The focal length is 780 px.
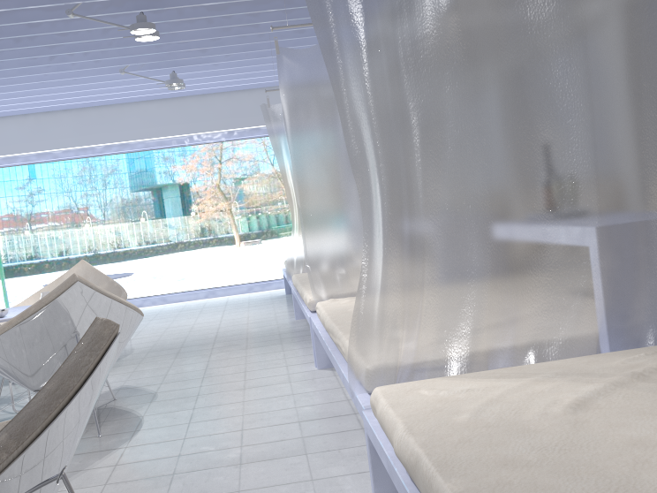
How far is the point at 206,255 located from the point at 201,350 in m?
5.59

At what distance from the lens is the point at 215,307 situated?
8.52 meters

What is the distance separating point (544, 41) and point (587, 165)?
15.5 inches

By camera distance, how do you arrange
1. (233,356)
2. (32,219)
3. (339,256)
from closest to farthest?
1. (339,256)
2. (233,356)
3. (32,219)

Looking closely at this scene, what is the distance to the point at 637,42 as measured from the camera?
2430 mm

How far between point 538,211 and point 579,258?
187 millimetres

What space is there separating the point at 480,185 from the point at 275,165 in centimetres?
905

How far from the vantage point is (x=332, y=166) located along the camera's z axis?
178 inches

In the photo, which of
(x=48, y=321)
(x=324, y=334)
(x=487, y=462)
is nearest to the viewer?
(x=487, y=462)

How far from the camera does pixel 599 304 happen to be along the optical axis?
7.76 ft

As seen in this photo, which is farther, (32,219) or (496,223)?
(32,219)

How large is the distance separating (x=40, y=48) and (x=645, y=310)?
5540 mm

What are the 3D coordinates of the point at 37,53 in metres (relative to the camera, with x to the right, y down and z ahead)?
(-2.40, -1.59, 6.45)

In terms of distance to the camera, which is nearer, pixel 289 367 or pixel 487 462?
pixel 487 462

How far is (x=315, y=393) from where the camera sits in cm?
392

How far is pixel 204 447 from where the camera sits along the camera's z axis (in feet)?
10.6

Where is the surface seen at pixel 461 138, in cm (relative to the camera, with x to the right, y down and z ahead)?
(40, -32, 234)

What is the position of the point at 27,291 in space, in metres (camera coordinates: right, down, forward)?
(-4.23, 0.63, 10.98)

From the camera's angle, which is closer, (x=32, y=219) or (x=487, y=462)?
(x=487, y=462)

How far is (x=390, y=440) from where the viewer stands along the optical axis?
73.0 inches

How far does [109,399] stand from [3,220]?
743 centimetres

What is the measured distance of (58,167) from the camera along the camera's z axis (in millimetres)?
10959

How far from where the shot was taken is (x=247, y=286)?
9639 millimetres
